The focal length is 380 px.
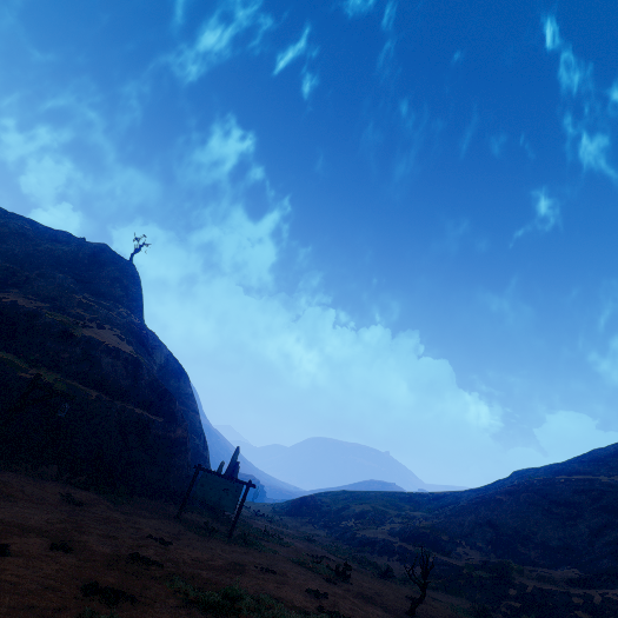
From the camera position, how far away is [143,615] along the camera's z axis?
5.68m

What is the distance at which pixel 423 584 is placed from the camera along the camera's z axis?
1210 centimetres

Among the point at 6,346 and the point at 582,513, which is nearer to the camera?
the point at 6,346

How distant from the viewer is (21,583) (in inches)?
215

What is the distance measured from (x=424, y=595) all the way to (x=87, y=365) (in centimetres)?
1931

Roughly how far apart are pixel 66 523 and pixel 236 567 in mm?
4540

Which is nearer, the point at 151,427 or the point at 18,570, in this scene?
the point at 18,570

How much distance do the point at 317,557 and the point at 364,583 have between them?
3906 mm

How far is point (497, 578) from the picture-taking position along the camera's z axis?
65.8 ft

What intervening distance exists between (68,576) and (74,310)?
87.4 feet

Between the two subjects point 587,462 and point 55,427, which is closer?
point 55,427

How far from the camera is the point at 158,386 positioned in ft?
81.9

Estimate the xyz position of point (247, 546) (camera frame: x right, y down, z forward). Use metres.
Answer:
(-2.35, 9.44, 15.19)

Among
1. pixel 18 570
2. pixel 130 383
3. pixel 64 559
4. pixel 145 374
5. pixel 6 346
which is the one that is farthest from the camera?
pixel 145 374

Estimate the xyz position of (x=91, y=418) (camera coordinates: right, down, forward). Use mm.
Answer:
(-9645, 4906, 17648)

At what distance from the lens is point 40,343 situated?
68.0 feet

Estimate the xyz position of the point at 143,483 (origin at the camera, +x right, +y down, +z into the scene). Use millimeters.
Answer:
(-8067, 8585, 19238)

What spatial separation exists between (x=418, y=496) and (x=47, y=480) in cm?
4732

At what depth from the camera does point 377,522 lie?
3665cm

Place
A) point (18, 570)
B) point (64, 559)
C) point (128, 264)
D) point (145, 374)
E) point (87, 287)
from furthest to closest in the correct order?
point (128, 264) → point (87, 287) → point (145, 374) → point (64, 559) → point (18, 570)

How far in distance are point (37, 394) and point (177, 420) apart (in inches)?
342

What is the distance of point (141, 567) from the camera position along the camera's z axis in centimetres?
789

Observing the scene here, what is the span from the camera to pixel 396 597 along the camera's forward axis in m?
14.6
